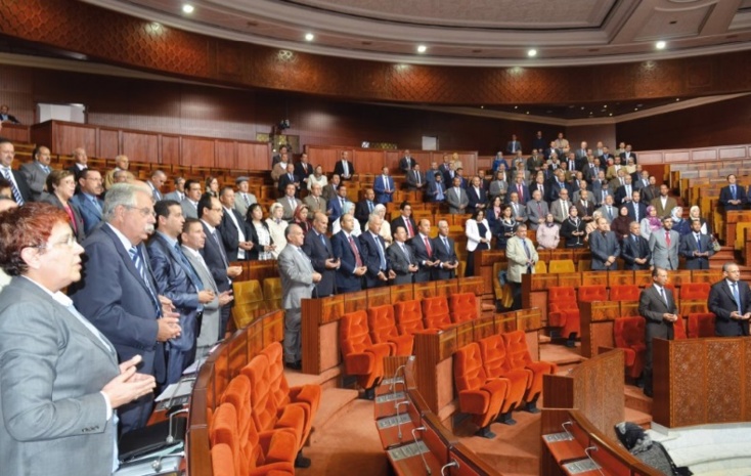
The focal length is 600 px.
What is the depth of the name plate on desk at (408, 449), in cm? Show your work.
Endpoints: (388, 456), (426, 446)
Real span ~ 12.9 cm
Span in the image = sqrt((426 - 388)**2 + (456 - 446)**2) = 39 px
Depth = focal length * real span / span in the image = 600 * 12.9 / 39 = 198.5 cm
